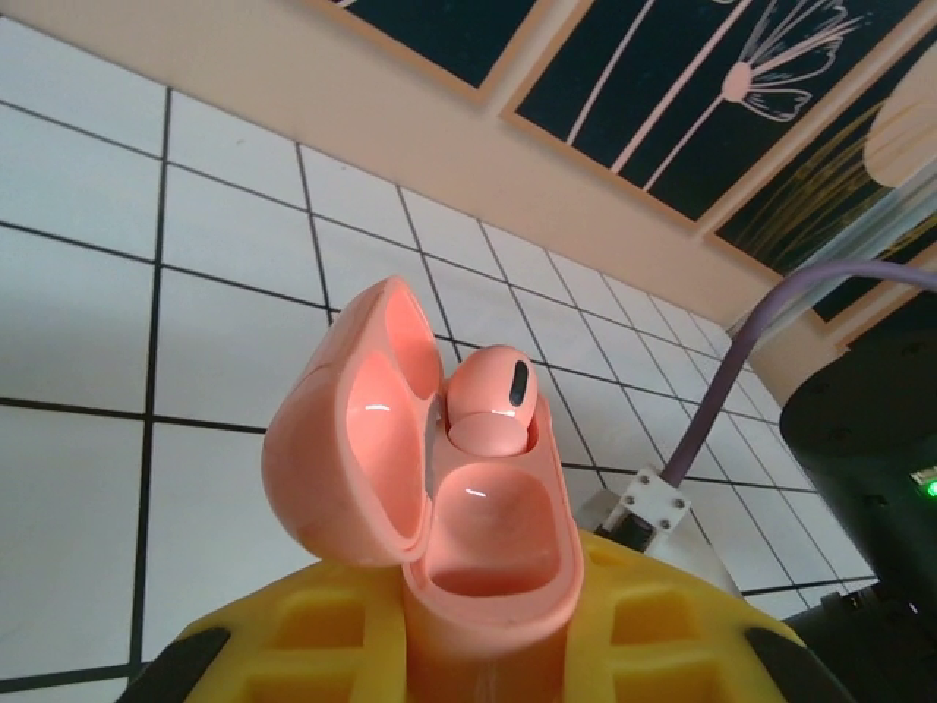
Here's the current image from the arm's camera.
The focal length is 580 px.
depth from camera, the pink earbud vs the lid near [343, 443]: farther
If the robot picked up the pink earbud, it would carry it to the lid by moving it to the left in the frame.
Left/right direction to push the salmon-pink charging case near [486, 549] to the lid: left.
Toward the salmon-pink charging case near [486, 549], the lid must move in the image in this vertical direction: down.
